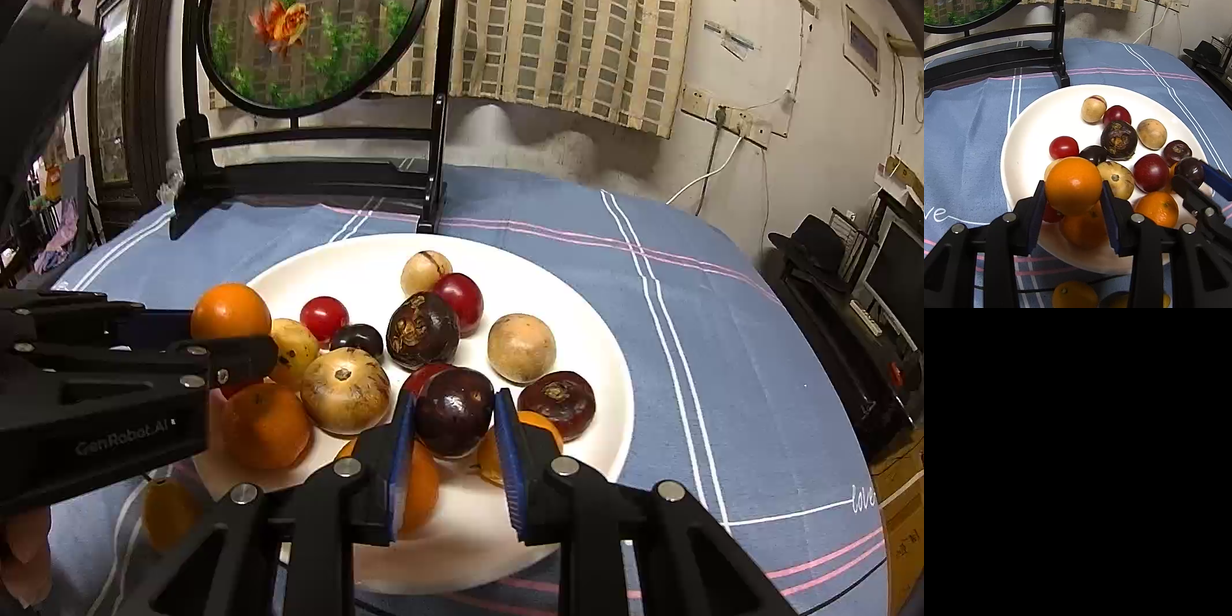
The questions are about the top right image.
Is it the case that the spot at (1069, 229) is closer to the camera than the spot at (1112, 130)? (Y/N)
Y
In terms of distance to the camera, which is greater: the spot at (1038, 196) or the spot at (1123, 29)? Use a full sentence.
Given the spot at (1038, 196) and the spot at (1123, 29), the farther one from the lens is the spot at (1123, 29).
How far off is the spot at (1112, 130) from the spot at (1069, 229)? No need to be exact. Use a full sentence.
The estimated distance from the spot at (1112, 130) to the spot at (1069, 229) is 12 centimeters.
